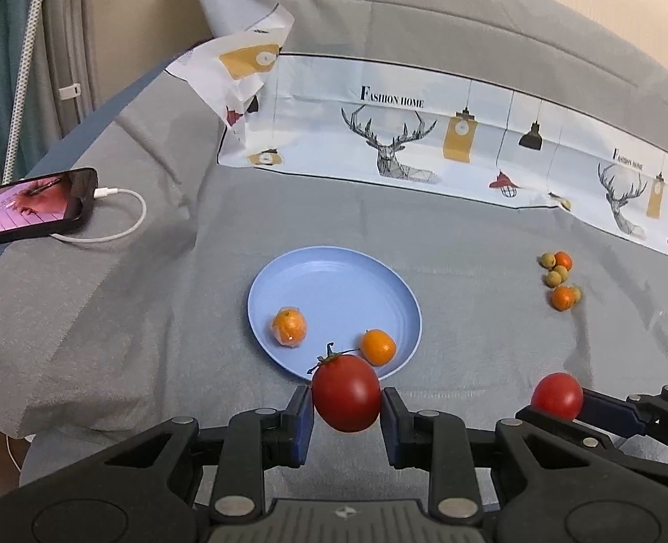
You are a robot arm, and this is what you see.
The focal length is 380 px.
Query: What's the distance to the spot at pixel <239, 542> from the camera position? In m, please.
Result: Approximately 0.047 m.
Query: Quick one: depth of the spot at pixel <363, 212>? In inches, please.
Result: Approximately 23.1 in.
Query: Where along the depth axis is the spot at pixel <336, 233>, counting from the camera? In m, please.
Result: Approximately 0.544 m.
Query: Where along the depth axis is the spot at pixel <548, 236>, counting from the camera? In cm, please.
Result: Approximately 62.1 cm.
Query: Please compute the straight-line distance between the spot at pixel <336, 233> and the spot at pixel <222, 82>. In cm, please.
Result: Approximately 32.2 cm.
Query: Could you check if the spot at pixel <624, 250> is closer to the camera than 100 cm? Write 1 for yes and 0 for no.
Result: 1
